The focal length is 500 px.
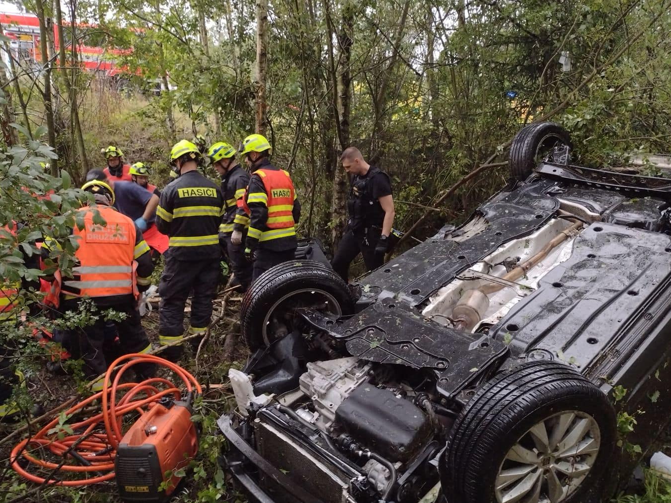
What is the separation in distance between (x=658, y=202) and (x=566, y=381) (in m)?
2.38

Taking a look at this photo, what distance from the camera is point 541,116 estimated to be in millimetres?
5998

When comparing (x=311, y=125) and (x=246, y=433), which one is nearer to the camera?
(x=246, y=433)

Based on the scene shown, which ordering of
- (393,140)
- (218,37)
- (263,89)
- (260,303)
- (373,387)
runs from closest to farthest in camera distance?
(373,387), (260,303), (263,89), (393,140), (218,37)

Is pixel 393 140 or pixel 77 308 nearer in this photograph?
pixel 77 308

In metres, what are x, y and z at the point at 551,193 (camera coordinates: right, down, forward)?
(1.74, -0.47, 4.01)

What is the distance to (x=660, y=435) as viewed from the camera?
8.79 ft

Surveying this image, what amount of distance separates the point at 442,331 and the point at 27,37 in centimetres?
801

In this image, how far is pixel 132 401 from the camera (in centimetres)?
336

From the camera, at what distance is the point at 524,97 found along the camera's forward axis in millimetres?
6479

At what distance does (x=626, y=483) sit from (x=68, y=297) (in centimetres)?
361

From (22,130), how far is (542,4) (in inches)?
243

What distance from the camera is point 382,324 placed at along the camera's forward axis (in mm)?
2670

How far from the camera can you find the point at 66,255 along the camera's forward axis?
90.3 inches

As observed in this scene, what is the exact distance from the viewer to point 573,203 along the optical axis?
3806mm

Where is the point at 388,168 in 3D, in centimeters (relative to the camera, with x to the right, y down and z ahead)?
(73, -114, 695)

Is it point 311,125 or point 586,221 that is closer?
point 586,221

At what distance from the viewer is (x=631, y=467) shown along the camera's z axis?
2386 millimetres

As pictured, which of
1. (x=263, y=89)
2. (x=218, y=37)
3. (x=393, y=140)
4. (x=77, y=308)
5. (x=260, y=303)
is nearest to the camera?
(x=260, y=303)

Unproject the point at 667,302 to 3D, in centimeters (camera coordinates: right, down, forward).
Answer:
(177, 27, 264)

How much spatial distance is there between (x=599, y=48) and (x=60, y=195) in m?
5.96

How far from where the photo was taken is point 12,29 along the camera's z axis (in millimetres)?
8205

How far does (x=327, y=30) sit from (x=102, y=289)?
3583mm
